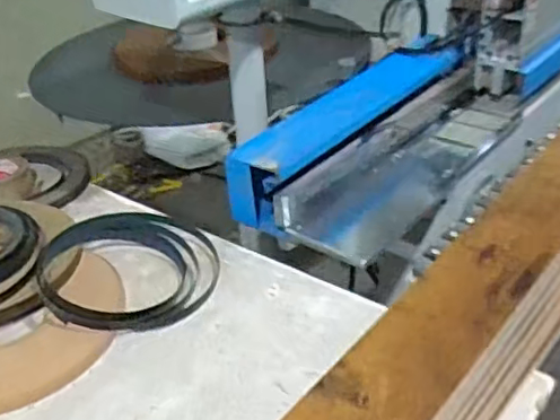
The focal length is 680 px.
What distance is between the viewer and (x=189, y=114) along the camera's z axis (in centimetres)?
173.1

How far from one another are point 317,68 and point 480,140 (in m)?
0.498

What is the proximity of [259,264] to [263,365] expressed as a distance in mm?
190

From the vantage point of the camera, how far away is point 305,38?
1.583m

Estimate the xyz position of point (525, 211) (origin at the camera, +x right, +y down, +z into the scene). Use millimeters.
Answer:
(284, 2, 792)

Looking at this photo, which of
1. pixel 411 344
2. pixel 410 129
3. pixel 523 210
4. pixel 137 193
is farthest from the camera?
pixel 137 193

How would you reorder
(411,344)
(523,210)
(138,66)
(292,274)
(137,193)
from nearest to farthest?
(411,344) < (523,210) < (292,274) < (138,66) < (137,193)

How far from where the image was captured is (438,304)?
2.153 ft

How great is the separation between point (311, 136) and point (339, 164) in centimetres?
6.4

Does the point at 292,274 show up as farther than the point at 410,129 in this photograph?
No

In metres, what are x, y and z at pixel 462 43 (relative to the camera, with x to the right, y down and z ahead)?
(0.330, -0.301, 1.238)

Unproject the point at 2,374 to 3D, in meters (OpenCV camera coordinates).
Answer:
(-0.317, 0.188, 0.770)

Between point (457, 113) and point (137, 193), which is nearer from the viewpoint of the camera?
point (457, 113)

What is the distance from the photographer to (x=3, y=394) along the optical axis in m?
0.750

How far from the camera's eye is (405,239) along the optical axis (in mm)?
1070

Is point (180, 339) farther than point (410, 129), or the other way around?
point (410, 129)

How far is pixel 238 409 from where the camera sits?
0.729 m

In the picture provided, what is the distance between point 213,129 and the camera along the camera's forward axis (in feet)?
9.012

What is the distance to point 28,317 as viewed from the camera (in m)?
0.851

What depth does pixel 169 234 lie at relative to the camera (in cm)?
97.2

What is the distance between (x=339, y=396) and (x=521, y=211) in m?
0.353

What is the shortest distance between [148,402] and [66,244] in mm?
307

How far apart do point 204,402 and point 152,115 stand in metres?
1.087
